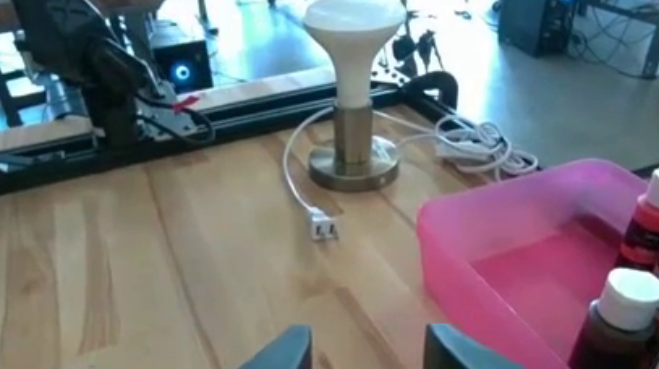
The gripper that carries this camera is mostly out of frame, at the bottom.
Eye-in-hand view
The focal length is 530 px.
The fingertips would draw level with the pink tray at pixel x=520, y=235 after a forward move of 0.331 m.
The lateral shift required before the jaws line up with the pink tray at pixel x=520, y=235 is 0.151 m right.
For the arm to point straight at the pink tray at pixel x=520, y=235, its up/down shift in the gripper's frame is 0.082 m down.
